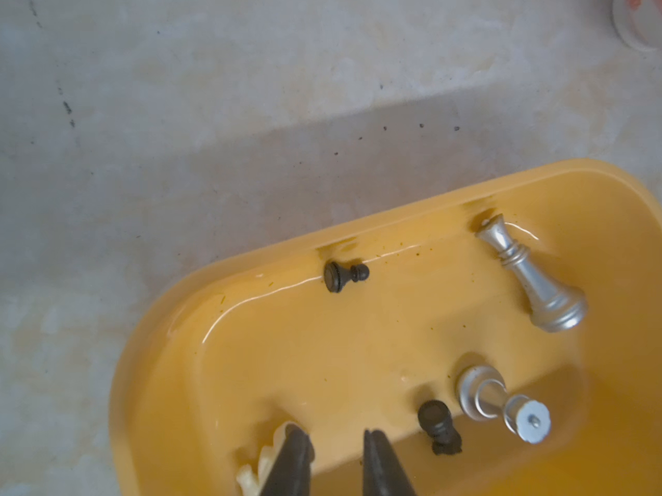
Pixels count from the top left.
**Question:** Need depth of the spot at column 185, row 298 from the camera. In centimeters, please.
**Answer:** Its depth is about 12.0 cm.

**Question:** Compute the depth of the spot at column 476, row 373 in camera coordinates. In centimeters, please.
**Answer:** The depth is 19.4 cm.

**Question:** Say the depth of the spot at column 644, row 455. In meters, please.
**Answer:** Roughly 0.179 m from the viewpoint.

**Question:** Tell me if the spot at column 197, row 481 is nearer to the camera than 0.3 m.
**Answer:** yes

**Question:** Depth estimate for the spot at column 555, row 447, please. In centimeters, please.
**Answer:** Roughly 20.7 cm.

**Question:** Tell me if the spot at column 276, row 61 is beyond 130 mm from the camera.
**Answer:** yes

